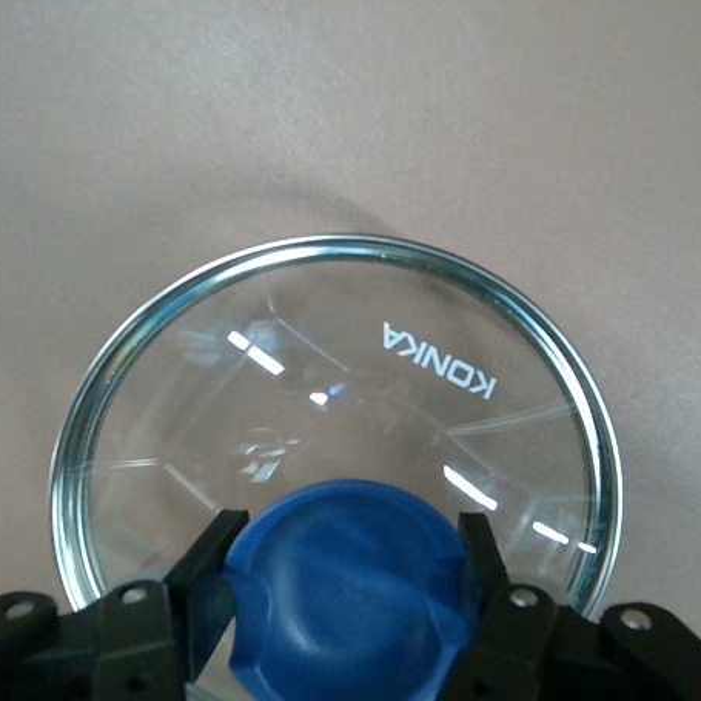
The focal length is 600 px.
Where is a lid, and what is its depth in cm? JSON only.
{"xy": [307, 361], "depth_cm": 22.7}
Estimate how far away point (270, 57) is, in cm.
21.4
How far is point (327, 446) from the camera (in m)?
0.232
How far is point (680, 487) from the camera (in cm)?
24.9
